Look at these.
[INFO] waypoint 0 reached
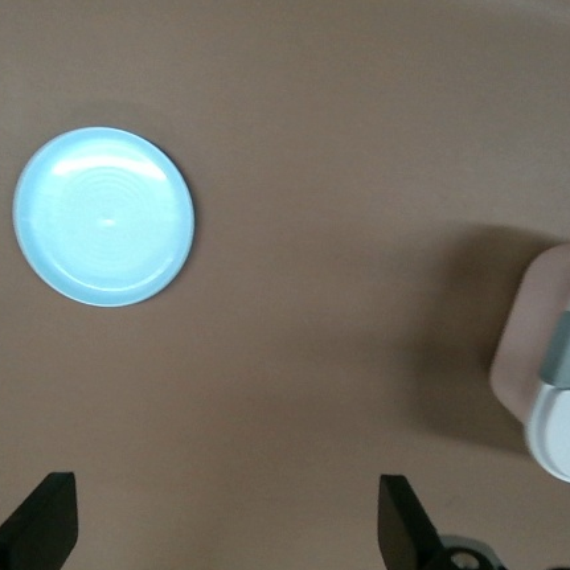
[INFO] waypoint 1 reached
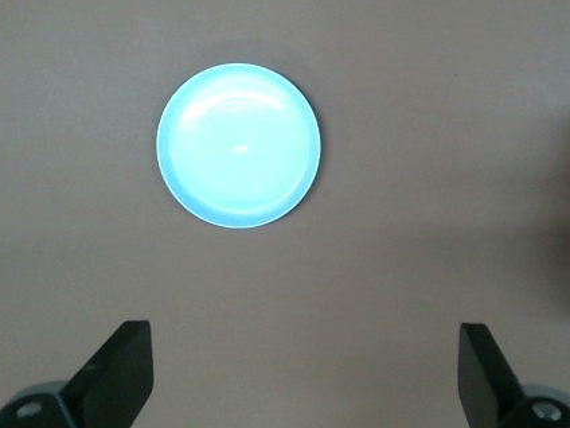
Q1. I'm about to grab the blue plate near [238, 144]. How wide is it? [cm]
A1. It's about 18.7 cm across.

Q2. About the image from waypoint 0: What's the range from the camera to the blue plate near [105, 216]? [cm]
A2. 54.7 cm from the camera.

